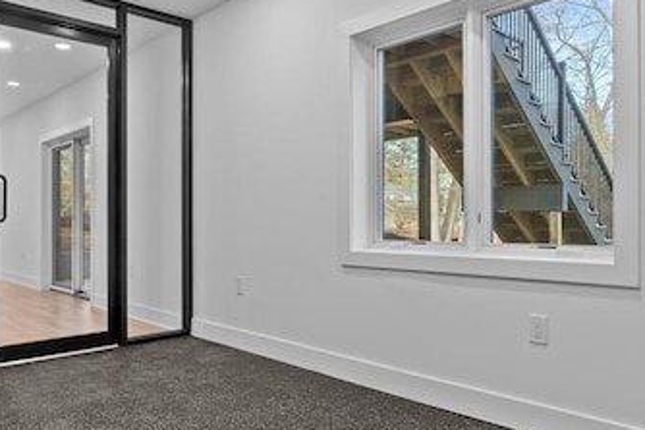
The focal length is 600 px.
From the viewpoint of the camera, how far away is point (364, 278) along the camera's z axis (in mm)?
3385

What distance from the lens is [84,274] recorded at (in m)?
4.86

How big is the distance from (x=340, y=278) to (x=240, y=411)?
101 cm

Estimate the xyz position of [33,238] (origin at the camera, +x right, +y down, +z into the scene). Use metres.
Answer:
(-2.42, 0.19, 4.90)

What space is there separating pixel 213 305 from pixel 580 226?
2.74 m

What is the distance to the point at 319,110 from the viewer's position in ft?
12.0

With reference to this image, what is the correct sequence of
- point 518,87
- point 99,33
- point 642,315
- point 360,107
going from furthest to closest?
point 99,33 > point 360,107 > point 518,87 > point 642,315

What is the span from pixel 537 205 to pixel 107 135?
309cm

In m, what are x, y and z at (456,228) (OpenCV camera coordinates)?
(0.70, 0.07, 3.17)

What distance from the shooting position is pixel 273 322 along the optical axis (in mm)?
3968

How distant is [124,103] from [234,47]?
0.89 metres

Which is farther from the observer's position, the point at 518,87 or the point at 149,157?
the point at 149,157

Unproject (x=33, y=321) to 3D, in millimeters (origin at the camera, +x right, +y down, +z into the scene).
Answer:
(-2107, 773, 4258)

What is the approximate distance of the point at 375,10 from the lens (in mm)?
3313

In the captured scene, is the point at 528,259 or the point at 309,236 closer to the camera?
the point at 528,259

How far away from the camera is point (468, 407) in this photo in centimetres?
284

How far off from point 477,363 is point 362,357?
2.48ft

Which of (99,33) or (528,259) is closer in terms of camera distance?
(528,259)

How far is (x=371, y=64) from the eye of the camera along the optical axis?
356 centimetres

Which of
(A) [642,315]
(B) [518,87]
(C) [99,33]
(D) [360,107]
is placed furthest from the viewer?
(C) [99,33]

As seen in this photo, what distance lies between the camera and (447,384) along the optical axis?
9.62 feet

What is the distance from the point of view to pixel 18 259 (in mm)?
4583

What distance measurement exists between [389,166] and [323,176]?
40 centimetres
